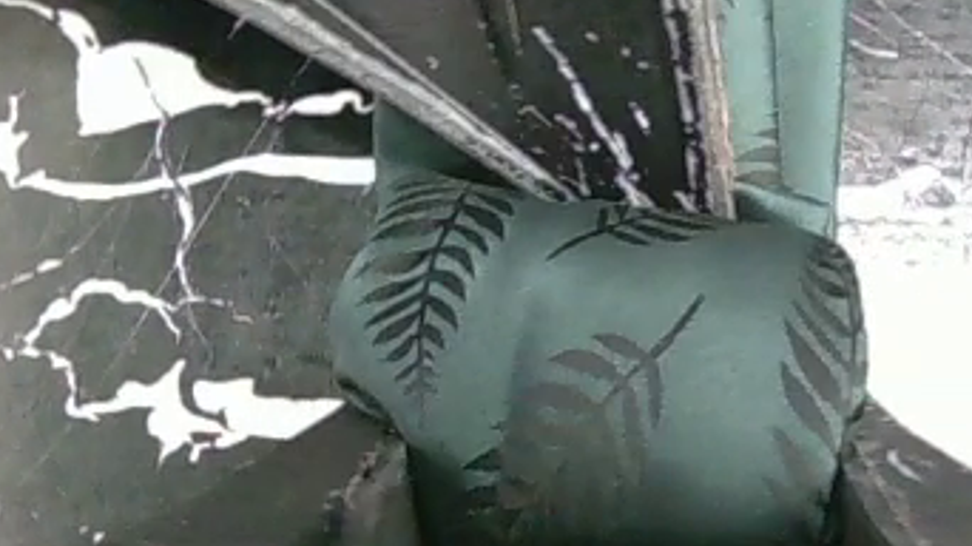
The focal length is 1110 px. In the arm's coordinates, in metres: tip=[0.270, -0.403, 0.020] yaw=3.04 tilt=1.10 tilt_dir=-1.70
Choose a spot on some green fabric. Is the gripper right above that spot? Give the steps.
Green fabric: at (621, 391)
Spot straight below the gripper: (638, 367)
Error right in the image ≈ -0.003 m
Error up in the image ≈ -0.007 m
Image right, in the arm's axes = (cos(yaw), sin(yaw)) = (cos(3.04), sin(3.04)) = (-0.995, 0.101)
Image up, in the arm's axes = (-sin(yaw), cos(yaw)) = (-0.101, -0.995)
Move = error right × image right + error up × image up = -0.003 × (-0.995, 0.101) + (-0.007) × (-0.101, -0.995) = (0.004, 0.007) m
Target = tip + move = (0.270, -0.403) + (0.004, 0.007) = (0.274, -0.396) m
Distance to move = √(0.004² + 0.007²) = 0.008 m
Lined up (within 0.02 m)? 0.008 < 0.02, so yes
